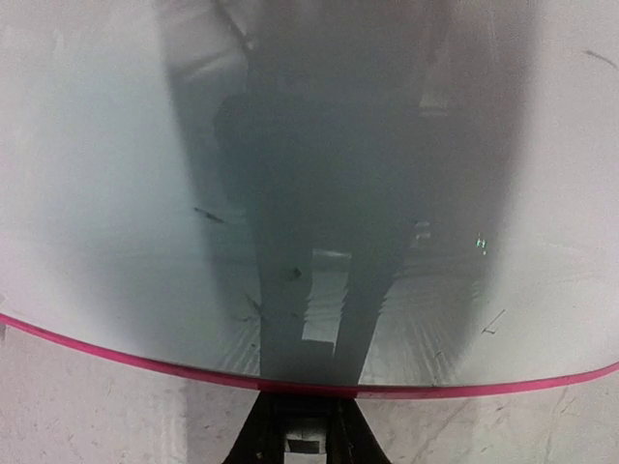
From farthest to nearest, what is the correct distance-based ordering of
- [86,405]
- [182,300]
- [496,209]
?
[86,405] → [182,300] → [496,209]

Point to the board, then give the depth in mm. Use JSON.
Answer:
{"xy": [116, 192], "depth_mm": 68}

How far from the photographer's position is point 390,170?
2.42 inches

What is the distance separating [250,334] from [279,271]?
25mm

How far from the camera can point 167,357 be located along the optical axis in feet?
0.326

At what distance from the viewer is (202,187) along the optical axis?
0.066m

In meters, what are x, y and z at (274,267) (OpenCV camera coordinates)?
(-0.007, 0.008, 0.076)

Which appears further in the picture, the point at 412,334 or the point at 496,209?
the point at 412,334

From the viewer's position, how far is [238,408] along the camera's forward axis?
0.103m

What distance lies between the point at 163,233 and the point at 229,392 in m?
0.063

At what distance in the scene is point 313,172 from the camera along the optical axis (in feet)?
0.208

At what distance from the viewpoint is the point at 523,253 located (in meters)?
0.069

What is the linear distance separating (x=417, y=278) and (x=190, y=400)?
0.287ft

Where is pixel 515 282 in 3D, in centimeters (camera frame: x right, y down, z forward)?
(5.6, 1.3, 7.4)

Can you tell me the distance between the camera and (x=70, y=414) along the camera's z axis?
10.5cm

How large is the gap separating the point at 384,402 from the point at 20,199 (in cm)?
13.2

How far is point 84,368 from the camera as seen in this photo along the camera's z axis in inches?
4.16

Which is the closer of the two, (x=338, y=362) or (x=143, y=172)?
(x=143, y=172)
